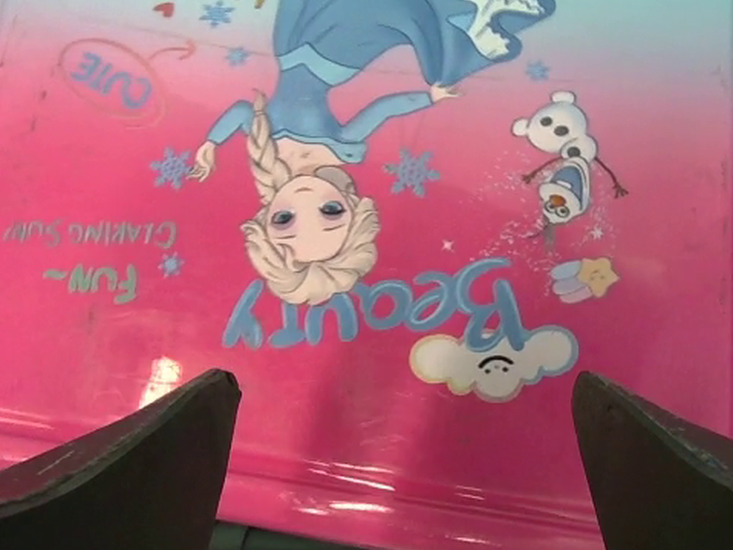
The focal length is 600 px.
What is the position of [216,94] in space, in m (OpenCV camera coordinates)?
(-0.065, -0.078, 0.271)

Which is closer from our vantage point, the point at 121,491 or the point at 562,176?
the point at 121,491

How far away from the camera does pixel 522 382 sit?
218mm

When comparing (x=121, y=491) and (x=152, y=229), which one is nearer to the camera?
(x=121, y=491)

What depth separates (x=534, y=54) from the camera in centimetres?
26.0

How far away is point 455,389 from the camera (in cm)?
22.0

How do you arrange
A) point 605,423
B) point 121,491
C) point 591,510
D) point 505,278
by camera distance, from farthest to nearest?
point 505,278 > point 591,510 > point 605,423 > point 121,491

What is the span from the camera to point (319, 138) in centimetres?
25.8

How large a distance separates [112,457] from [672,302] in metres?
0.20

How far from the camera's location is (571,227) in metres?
0.23

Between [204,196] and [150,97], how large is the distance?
56 mm

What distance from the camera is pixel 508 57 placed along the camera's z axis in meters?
0.26

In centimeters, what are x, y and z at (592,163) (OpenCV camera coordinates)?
(9.2, -4.6, 24.1)

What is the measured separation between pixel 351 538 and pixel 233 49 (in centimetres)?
21.2

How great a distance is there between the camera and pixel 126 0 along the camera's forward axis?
0.959ft

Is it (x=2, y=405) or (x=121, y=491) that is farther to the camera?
(x=2, y=405)

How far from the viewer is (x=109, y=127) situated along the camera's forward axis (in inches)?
10.68

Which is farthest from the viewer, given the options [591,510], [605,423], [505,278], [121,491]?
[505,278]

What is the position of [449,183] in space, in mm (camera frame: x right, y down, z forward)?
(34, -37, 246)

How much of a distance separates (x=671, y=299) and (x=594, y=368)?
4.1 centimetres

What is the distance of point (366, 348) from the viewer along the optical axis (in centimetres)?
22.9

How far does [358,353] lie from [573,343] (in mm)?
81

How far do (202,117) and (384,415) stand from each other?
5.93 inches
